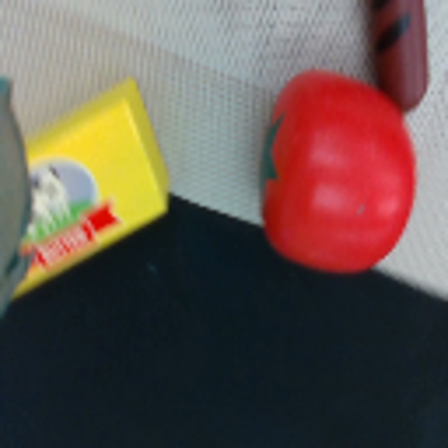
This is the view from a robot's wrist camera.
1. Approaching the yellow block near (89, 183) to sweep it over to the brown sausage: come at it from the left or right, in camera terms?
left
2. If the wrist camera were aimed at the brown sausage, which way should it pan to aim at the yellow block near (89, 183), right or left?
left
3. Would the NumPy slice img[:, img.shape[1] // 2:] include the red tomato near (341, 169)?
yes
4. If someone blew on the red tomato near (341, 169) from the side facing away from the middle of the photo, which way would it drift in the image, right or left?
left
